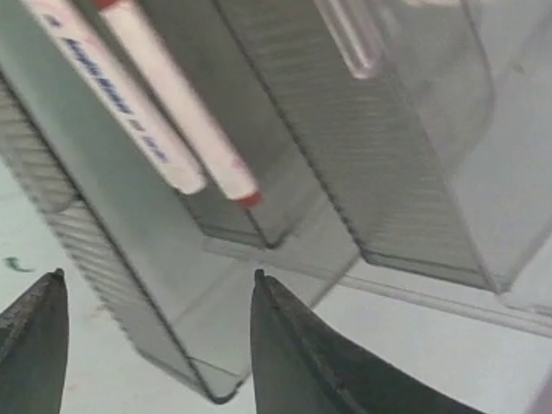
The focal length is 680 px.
Need to know if pixel 546,158 is further from the camera than pixel 115,260.
Answer:
Yep.
Need to know if pixel 409,328 is further from the camera than pixel 76,155.
Answer:
Yep.
Need to know if pixel 307,263 is further from the camera than pixel 110,36.
Answer:
Yep.
In this picture, how far from the camera is pixel 216,24?
Answer:
23.9 centimetres.
From pixel 307,263, how far is pixel 409,328?
Answer:
18.6 centimetres.
how far away is pixel 546,158 from pixel 216,24
Answer:
12.3 centimetres.
